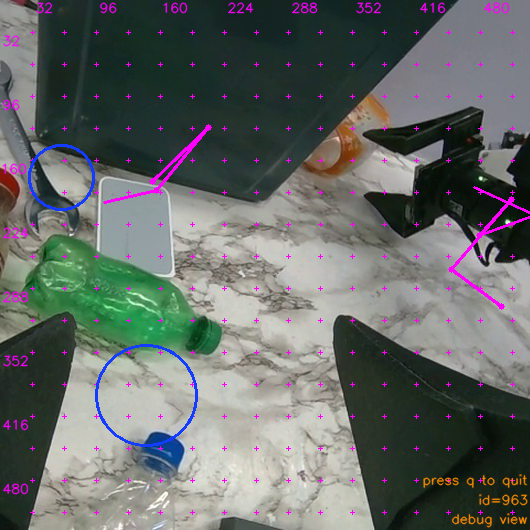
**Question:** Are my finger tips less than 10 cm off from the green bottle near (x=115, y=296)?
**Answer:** No

